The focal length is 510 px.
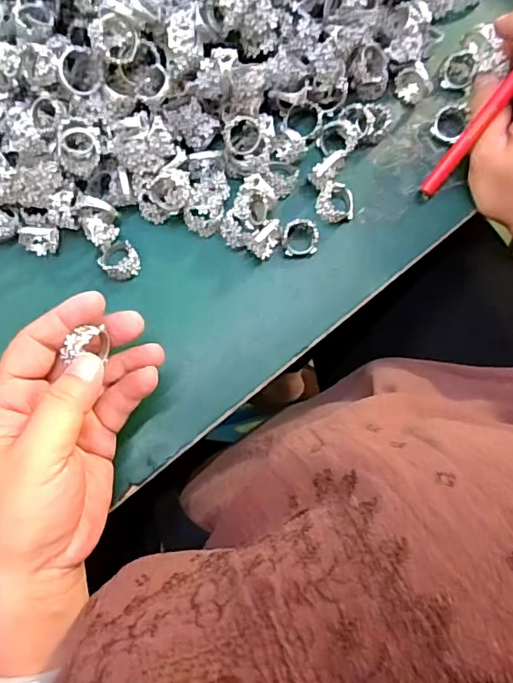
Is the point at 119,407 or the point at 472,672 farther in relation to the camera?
the point at 119,407

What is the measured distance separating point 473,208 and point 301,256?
0.374 ft

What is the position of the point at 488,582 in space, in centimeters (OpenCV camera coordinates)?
(5.8, 6.2, 13.7)

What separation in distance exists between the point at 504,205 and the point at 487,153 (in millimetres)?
33

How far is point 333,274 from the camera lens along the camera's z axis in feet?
1.062

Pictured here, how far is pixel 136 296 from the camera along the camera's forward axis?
1.007ft

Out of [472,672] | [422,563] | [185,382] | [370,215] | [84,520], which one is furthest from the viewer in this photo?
[370,215]

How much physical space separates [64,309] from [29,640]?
151 mm

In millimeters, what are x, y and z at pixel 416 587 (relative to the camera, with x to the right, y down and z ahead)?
(42, 67, 143)

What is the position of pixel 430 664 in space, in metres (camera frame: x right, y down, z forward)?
(0.042, 0.080, 0.131)

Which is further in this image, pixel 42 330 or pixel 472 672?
pixel 42 330

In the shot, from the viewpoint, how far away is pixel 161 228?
31.7cm

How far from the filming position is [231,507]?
0.314m

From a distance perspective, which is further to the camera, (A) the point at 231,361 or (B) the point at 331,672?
(A) the point at 231,361

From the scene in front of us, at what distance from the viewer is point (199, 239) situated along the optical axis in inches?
12.56

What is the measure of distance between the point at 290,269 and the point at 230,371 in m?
0.074

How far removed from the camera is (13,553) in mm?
206

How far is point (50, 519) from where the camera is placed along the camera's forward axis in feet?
0.681

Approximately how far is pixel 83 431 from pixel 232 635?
0.402ft

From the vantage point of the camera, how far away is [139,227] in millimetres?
315

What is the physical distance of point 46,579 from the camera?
0.220 m

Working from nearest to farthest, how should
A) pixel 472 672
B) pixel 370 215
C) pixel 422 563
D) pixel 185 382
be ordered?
pixel 472 672 → pixel 422 563 → pixel 185 382 → pixel 370 215

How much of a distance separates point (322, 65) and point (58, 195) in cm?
17.1
